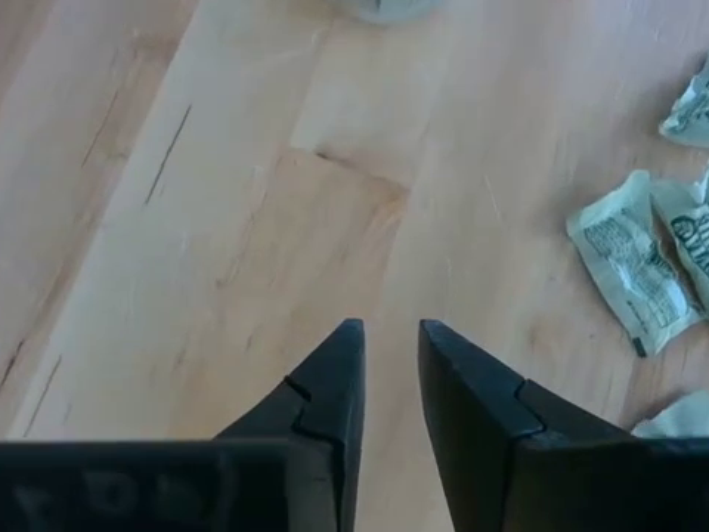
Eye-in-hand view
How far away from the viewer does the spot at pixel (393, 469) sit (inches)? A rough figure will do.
The camera is 6 inches from the spot at pixel (393, 469).
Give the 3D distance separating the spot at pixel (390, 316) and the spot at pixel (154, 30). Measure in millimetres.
I'd say 124 millimetres.
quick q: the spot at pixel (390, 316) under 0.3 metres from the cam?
Yes.
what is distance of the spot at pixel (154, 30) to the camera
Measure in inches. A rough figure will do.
I'd estimate 6 inches.
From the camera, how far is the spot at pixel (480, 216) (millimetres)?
I'd estimate 160 millimetres.
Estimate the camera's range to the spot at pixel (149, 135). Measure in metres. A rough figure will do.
Roughly 0.16 metres from the viewpoint.
